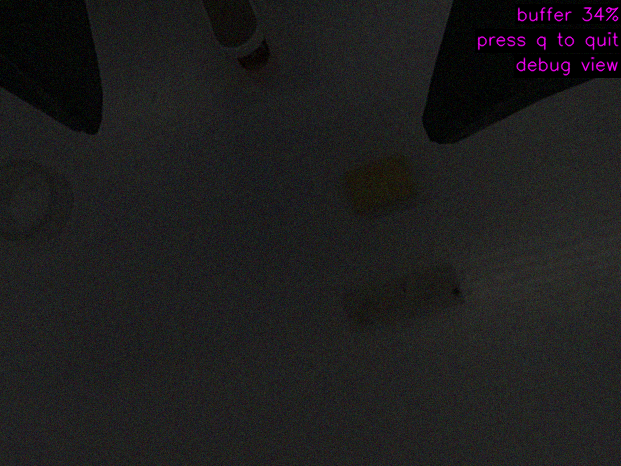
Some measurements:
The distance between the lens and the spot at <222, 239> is 336 millimeters.
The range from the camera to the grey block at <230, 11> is 308 millimeters.
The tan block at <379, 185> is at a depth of 312 millimeters.
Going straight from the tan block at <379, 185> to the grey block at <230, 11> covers 120 millimeters.
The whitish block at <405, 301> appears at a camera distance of 311 millimeters.
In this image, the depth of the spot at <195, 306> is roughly 336 millimeters.
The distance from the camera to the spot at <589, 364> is 298 millimeters.
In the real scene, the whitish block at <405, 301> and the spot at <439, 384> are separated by 43 millimeters, point to point.
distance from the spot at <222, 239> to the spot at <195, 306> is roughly 40 millimeters
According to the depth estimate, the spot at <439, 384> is 309 millimeters from the camera.
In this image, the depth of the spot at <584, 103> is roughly 307 millimeters.
